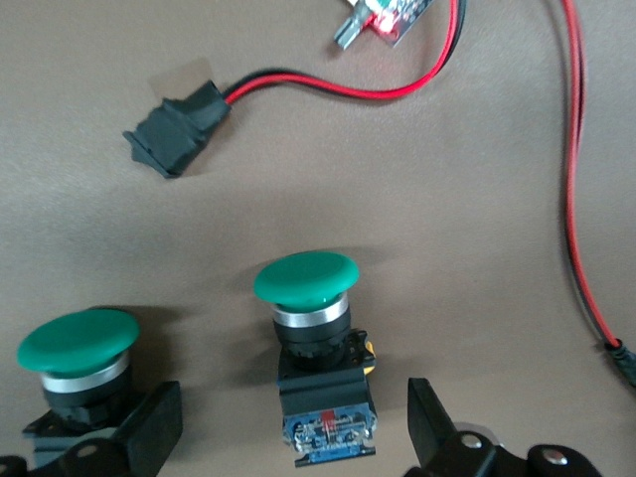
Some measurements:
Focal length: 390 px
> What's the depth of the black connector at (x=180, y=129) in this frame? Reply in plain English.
The depth of the black connector at (x=180, y=129) is 0.135m.
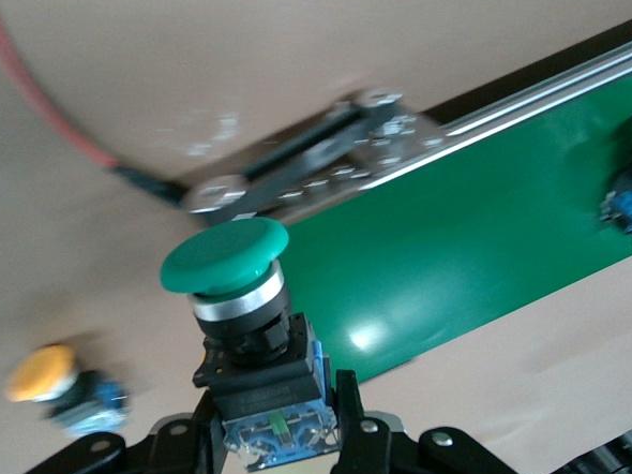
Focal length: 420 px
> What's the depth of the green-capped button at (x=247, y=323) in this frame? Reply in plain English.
The depth of the green-capped button at (x=247, y=323) is 0.115m.
